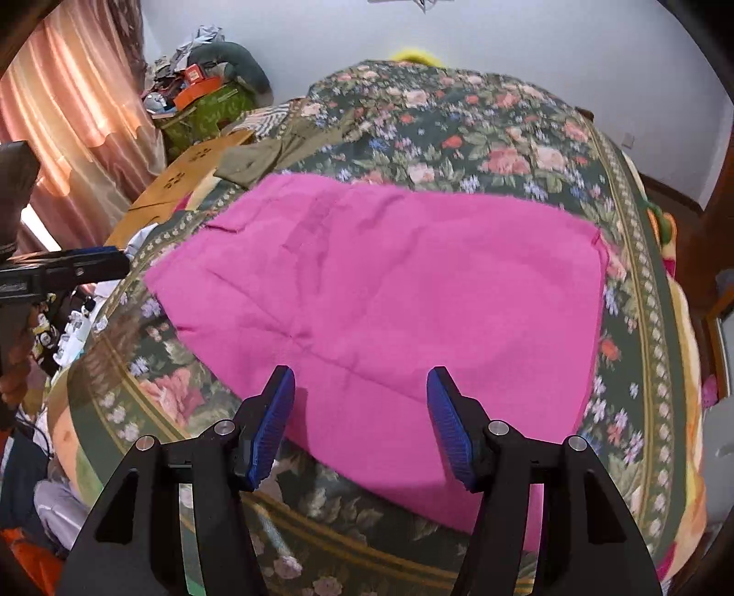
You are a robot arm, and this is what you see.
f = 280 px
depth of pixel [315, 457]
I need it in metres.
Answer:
roughly 0.115 meters
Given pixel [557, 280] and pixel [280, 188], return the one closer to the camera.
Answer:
pixel [557, 280]
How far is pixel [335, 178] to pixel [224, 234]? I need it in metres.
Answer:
roughly 0.144 meters
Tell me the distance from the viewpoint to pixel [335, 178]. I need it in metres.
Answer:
roughly 0.294 meters
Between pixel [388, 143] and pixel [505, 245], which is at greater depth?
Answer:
pixel [388, 143]
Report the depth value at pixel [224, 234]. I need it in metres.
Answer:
roughly 0.213 meters
